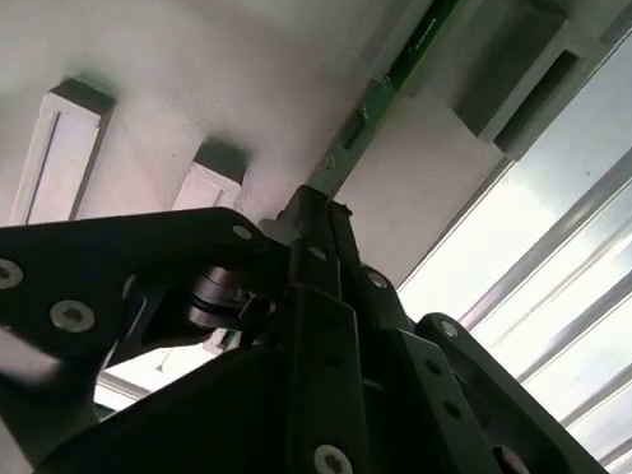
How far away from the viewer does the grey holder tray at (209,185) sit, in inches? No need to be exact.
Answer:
6
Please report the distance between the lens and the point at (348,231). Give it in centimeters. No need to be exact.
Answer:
15
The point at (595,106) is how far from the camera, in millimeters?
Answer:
171
